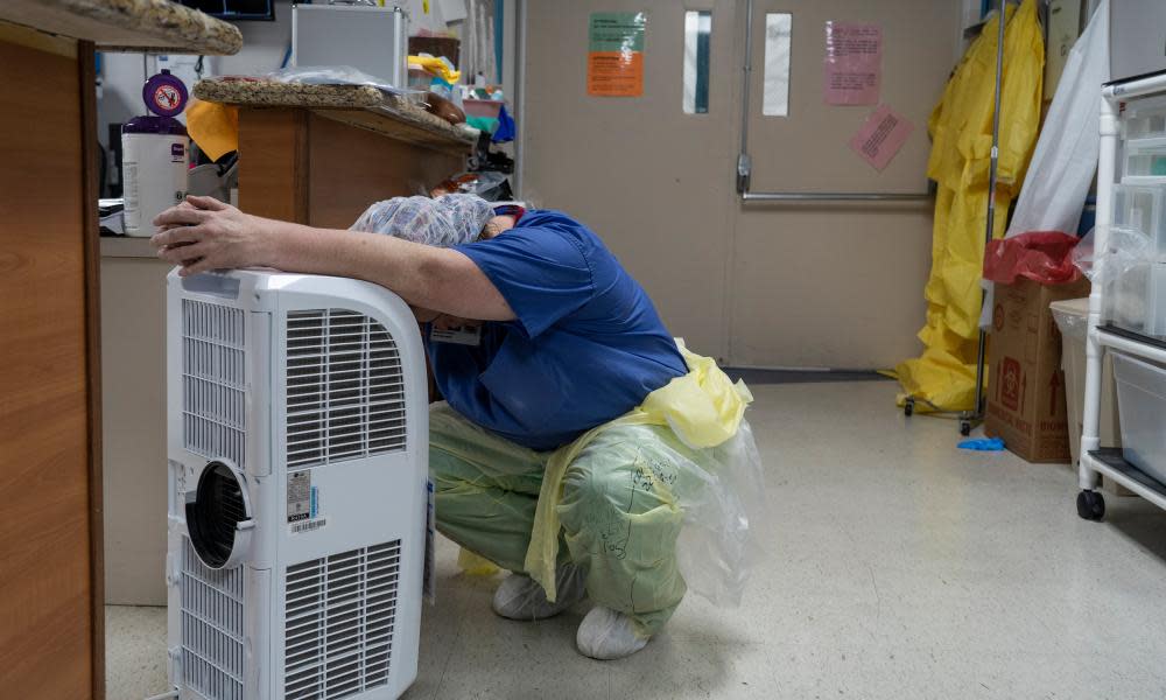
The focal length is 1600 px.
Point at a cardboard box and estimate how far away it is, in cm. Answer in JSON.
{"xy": [1028, 371], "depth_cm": 474.0}
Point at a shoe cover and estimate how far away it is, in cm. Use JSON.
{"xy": [608, 635], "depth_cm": 325.4}
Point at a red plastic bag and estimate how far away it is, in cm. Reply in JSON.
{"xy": [1032, 258], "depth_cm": 472.7}
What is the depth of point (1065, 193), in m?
4.81
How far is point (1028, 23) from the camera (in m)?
5.28
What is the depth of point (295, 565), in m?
2.73
